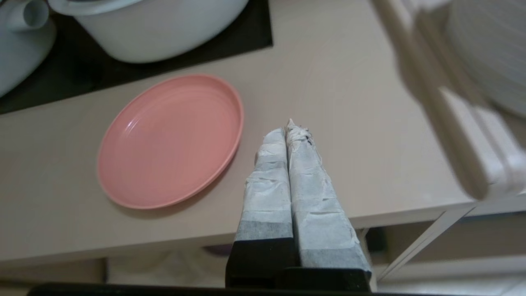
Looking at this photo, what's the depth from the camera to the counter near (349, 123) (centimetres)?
30.0
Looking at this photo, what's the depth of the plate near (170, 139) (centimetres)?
35.5
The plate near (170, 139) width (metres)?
0.193
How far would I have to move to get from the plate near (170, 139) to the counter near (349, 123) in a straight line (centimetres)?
22.9
